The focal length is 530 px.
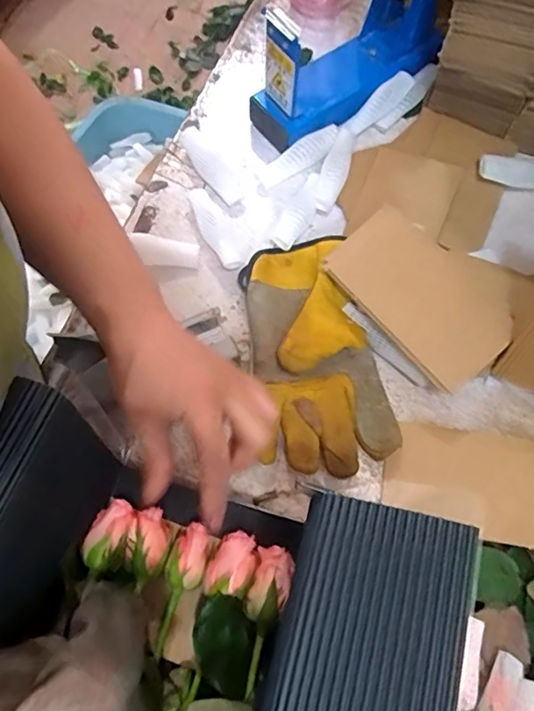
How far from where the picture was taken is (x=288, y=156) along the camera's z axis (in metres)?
0.506

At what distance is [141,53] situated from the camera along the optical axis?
176.6 centimetres

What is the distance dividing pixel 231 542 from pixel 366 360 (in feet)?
0.576

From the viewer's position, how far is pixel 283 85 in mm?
466

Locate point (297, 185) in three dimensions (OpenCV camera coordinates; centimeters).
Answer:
(2.9, -16.0, 49.9)

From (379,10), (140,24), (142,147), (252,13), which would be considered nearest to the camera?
(379,10)

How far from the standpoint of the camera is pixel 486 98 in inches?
19.29

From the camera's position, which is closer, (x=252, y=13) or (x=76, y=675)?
(x=76, y=675)

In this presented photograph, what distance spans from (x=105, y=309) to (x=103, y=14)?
77.50 inches

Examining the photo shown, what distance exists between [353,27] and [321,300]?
1.208ft

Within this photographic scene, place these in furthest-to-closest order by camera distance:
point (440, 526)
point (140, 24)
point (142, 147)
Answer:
point (140, 24)
point (142, 147)
point (440, 526)

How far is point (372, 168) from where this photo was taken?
50.2 centimetres

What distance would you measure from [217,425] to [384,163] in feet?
1.068

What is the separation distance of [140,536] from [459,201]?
0.389m

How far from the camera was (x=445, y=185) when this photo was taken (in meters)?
0.482

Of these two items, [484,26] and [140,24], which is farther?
[140,24]

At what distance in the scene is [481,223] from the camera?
48.0 centimetres

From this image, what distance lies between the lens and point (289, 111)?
18.89 inches

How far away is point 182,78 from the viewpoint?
67.36 inches

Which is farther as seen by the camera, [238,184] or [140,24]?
[140,24]

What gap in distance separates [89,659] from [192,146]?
44.0cm

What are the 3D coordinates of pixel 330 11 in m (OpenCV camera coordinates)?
(0.069, -0.378, 0.583)

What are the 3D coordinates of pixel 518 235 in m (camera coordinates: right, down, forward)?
(0.231, -0.110, 0.490)
